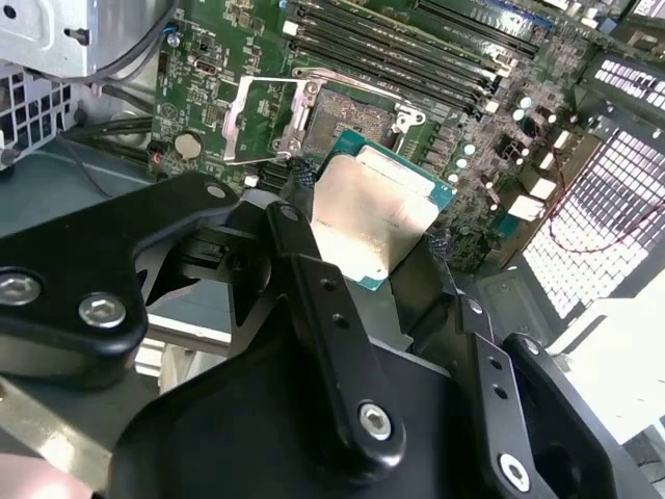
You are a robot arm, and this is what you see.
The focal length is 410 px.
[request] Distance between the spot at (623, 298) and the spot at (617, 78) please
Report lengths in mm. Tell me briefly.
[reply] The 3D distance between the spot at (623, 298) and the spot at (617, 78) comes to 140 millimetres.
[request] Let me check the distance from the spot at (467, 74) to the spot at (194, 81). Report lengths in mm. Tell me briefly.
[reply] A string stretched from the spot at (467, 74) to the spot at (194, 81) would measure 193 millimetres.
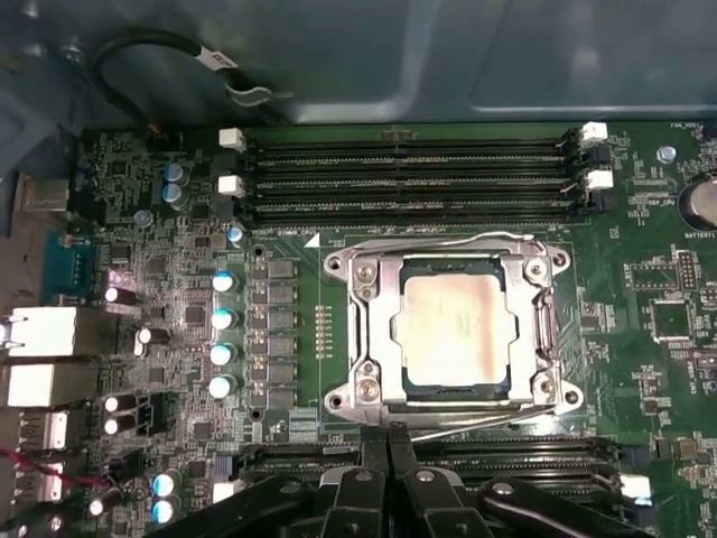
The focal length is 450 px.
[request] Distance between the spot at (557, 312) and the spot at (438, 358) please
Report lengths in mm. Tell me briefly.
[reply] The 3D distance between the spot at (557, 312) and the spot at (438, 358) comes to 55 millimetres.
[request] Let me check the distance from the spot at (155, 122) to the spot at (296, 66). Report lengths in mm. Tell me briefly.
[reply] A string stretched from the spot at (155, 122) to the spot at (296, 66) would measure 64 millimetres.
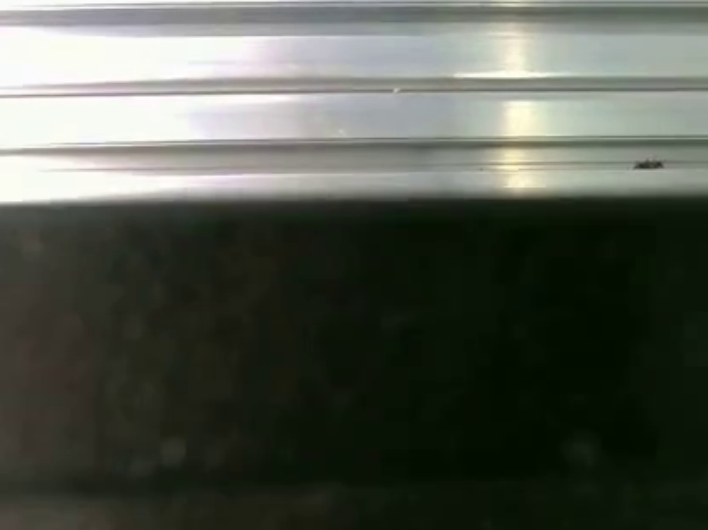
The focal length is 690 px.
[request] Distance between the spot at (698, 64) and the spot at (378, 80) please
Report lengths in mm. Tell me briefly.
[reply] The 3D distance between the spot at (698, 64) and the spot at (378, 80) comes to 98 millimetres.
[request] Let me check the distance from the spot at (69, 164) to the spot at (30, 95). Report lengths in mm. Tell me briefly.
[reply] A string stretched from the spot at (69, 164) to the spot at (30, 95) would measure 24 millimetres.
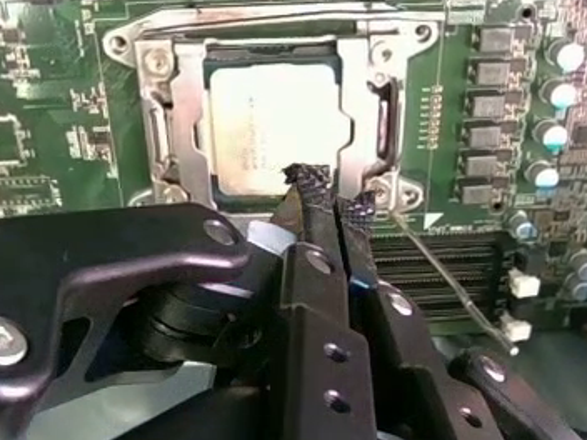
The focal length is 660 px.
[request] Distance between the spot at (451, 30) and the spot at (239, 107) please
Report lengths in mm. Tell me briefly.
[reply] The 3D distance between the spot at (451, 30) and the spot at (239, 107) comes to 69 millimetres.
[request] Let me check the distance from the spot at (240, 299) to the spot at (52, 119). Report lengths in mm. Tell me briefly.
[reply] A string stretched from the spot at (240, 299) to the spot at (52, 119) would measure 135 millimetres.
